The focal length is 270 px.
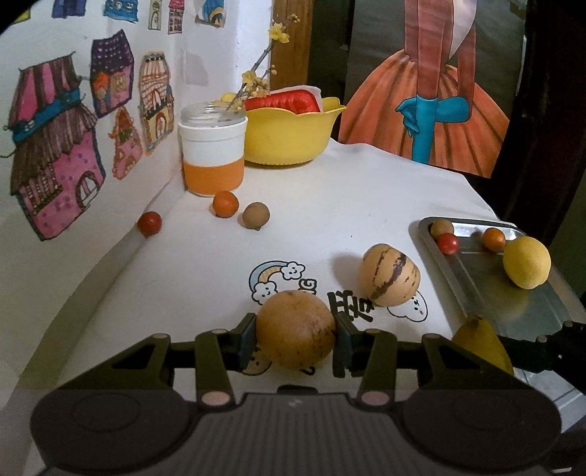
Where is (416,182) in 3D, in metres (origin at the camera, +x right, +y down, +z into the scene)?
(0.208, -0.122, 0.423)

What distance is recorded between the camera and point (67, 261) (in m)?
0.14

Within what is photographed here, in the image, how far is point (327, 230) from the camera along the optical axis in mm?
289

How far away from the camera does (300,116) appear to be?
12.59 inches

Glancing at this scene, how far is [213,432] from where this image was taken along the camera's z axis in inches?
1.85

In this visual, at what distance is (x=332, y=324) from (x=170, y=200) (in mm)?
255

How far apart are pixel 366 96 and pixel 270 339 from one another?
2.478ft

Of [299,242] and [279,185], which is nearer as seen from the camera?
[299,242]

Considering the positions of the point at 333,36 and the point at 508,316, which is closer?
the point at 508,316

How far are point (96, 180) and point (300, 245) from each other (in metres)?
0.19

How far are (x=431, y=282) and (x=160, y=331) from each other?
23.9 centimetres

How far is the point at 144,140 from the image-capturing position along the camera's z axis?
0.21 metres

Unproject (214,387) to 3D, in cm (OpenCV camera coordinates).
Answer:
(-2.1, 3.5, 6.3)

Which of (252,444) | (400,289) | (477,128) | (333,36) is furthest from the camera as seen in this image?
(477,128)

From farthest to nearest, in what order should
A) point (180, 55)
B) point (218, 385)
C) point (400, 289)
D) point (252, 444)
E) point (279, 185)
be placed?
point (279, 185), point (180, 55), point (400, 289), point (218, 385), point (252, 444)

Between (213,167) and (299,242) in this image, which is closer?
(299,242)

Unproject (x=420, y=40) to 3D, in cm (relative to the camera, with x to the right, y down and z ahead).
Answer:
(35.4, -60.5, 52.7)

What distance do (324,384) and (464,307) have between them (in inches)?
5.44

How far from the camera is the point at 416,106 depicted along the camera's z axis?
0.66 metres

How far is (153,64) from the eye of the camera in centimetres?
19.1

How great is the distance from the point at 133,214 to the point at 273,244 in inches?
5.40

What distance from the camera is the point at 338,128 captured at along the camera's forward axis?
736 mm

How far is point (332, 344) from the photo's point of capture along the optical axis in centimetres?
13.4
